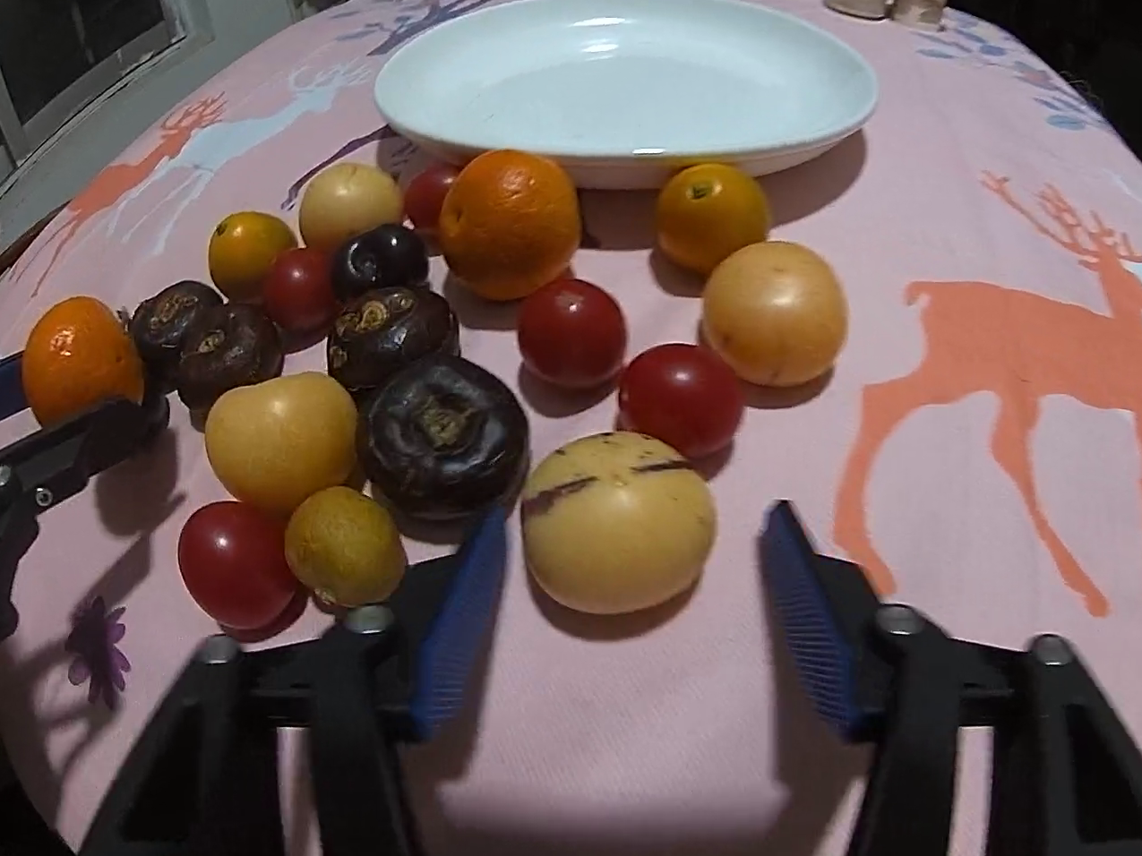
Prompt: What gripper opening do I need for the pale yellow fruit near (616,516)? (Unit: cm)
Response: To fit around the pale yellow fruit near (616,516), the fingers should spread 3.8cm.

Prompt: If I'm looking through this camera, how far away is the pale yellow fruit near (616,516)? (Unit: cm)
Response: The pale yellow fruit near (616,516) has a depth from the camera of 9.9cm.

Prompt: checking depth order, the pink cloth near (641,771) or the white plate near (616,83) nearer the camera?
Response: Checking the pink cloth near (641,771) against the white plate near (616,83), the one with less depth is the pink cloth.

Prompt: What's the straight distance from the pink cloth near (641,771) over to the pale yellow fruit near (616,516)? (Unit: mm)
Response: The pale yellow fruit near (616,516) lies at a distance from the pink cloth near (641,771) of about 56mm.

